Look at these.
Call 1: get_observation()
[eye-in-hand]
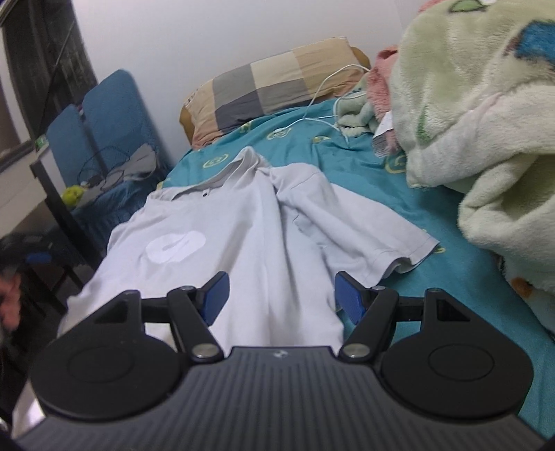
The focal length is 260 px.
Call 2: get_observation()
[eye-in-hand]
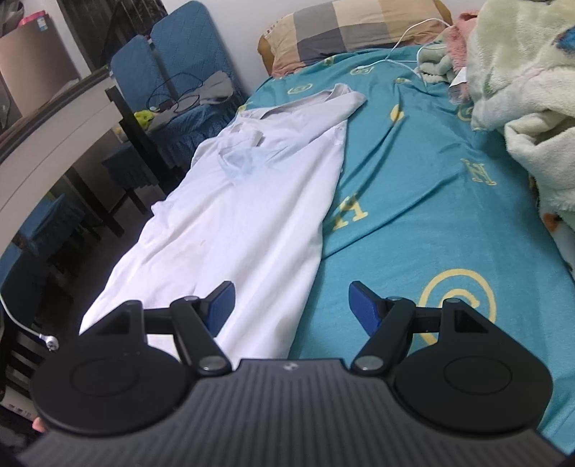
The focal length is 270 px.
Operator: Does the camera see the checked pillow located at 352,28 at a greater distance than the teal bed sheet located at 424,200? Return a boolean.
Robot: True
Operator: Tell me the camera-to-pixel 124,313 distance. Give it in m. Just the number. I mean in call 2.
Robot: 0.072
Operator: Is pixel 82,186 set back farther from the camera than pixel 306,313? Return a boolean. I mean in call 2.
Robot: True
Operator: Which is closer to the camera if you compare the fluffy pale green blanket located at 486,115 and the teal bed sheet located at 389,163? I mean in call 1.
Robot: fluffy pale green blanket
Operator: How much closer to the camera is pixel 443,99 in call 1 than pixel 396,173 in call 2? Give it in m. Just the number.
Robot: 0.140
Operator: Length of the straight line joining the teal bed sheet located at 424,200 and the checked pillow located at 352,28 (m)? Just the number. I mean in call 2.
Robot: 0.821
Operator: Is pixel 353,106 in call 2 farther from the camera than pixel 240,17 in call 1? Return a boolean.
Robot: False
